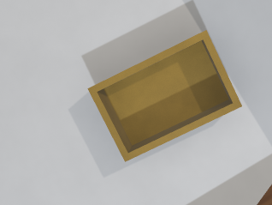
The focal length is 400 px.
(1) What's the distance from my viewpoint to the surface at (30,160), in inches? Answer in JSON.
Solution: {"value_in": 16.6}
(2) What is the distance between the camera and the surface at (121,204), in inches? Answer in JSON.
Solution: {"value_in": 16.4}
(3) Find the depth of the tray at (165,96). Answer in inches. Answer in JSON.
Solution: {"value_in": 15.5}
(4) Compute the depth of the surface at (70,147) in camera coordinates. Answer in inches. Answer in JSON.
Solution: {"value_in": 16.3}
